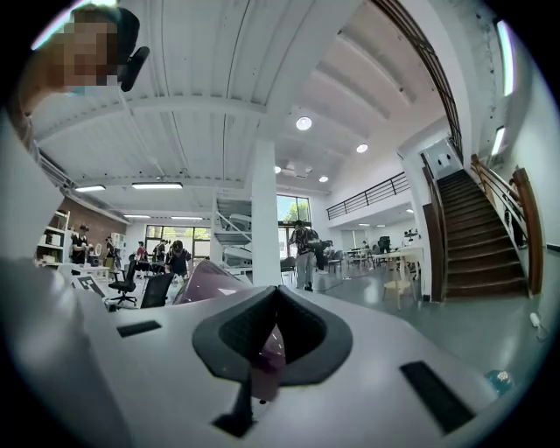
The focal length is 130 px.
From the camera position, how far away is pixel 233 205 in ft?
5.745

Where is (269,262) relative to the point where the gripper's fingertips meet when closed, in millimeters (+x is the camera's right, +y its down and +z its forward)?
(-96, 366, 1217)

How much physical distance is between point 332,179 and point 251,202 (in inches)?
308.64

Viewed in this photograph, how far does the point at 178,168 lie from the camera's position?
2.305 m

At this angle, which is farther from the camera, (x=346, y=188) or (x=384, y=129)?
(x=346, y=188)

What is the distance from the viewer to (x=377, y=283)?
2445 millimetres

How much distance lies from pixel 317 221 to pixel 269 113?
23.832 ft

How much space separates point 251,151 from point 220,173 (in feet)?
3.298

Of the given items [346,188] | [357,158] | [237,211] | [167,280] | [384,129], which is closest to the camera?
[167,280]

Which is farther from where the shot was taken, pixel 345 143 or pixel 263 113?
pixel 345 143

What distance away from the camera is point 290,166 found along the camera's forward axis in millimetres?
6656

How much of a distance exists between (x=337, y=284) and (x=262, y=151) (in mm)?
3339

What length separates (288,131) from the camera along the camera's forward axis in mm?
5032

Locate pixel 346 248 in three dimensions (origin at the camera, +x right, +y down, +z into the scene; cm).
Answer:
(406.5, 164.6, 757.4)

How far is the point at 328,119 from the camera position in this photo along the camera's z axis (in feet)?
14.876

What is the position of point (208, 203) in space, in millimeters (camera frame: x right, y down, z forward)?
(-2472, -622, 4250)

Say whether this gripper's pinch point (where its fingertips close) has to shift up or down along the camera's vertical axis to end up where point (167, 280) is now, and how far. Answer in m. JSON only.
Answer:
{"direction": "down", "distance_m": 0.623}

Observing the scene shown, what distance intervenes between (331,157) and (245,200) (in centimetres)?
675.3

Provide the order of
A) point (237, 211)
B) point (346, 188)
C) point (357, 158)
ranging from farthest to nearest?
point (346, 188) > point (357, 158) > point (237, 211)

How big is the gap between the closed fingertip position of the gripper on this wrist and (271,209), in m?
1.359

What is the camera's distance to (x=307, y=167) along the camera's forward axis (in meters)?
7.123

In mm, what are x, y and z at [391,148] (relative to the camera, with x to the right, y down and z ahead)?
(5087, -3336, 4514)

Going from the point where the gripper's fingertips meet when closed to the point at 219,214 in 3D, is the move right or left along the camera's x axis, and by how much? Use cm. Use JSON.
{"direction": "left", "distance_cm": 70.3}

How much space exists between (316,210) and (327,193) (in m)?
1.480

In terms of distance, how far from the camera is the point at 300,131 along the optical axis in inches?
200.12

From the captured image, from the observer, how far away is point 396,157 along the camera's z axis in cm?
437.8

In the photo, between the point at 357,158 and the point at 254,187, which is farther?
the point at 357,158
